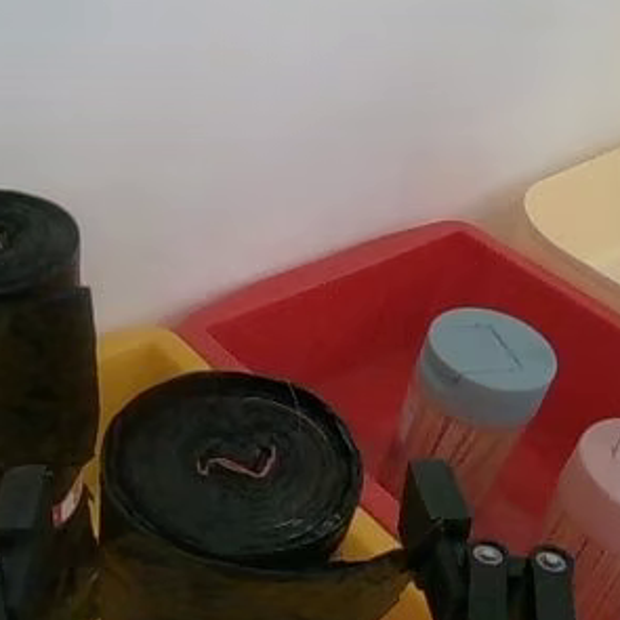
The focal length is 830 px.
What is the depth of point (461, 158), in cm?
40.2
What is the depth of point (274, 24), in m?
0.285
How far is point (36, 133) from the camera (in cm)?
25.5
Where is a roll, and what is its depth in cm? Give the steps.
Position in the image: (228, 467)
Edges: (101, 527), (355, 511)
Size in the image = √((355 - 101)² + (527 - 511)²) = 255 px
True size ≈ 4.4 cm
Depth = focal length · true size / size in the image = 830 · 4.4 / 255 = 14.3 cm
